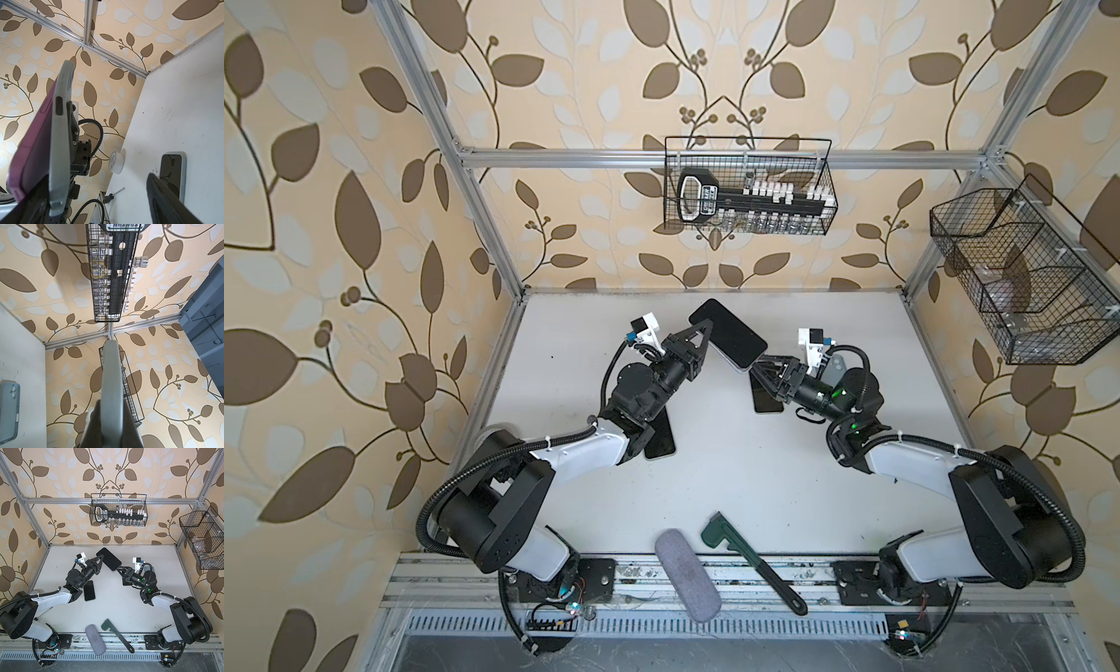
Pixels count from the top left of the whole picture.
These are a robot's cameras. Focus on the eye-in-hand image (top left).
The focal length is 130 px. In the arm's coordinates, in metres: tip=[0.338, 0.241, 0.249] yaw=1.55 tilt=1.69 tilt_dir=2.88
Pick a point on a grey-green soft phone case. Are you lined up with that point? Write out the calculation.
Grey-green soft phone case: at (59, 147)
Spot straight below the gripper: (98, 180)
Offset right in the image ≈ 0.019 m (measured in the arm's xy plane; from this camera angle, the point appears left of the landing spot)
Offset up in the image ≈ -0.013 m (measured in the arm's xy plane; from this camera angle, the point appears above the landing spot)
Image right, in the arm's axes = (cos(yaw), sin(yaw)) = (cos(1.55), sin(1.55)) = (0.021, 1.000)
Image up, in the arm's axes = (-sin(yaw), cos(yaw)) = (-1.000, 0.021)
Move = offset right × image right + offset up × image up = 0.019 × (0.021, 1.000) + (-0.013) × (-1.000, 0.021) = (0.013, 0.019) m
Goal = tip + move = (0.338, 0.241) + (0.013, 0.019) = (0.351, 0.260) m
Length of the move = √(0.013² + 0.019²) = 0.023 m
Lined up (within 0.02 m)? 0.023 ≥ 0.02, so no
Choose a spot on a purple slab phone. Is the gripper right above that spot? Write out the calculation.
Purple slab phone: at (32, 147)
Spot straight below the gripper: (98, 180)
Offset right in the image ≈ 0.015 m (measured in the arm's xy plane; from this camera angle, the point appears left of the landing spot)
Offset up in the image ≈ -0.017 m (measured in the arm's xy plane; from this camera angle, the point appears above the landing spot)
Image right, in the arm's axes = (cos(yaw), sin(yaw)) = (cos(1.55), sin(1.55)) = (0.021, 1.000)
Image up, in the arm's axes = (-sin(yaw), cos(yaw)) = (-1.000, 0.021)
Move = offset right × image right + offset up × image up = 0.015 × (0.021, 1.000) + (-0.017) × (-1.000, 0.021) = (0.017, 0.015) m
Goal = tip + move = (0.338, 0.241) + (0.017, 0.015) = (0.355, 0.256) m
Length of the move = √(0.017² + 0.015²) = 0.023 m
Lined up (within 0.02 m)? 0.023 ≥ 0.02, so no
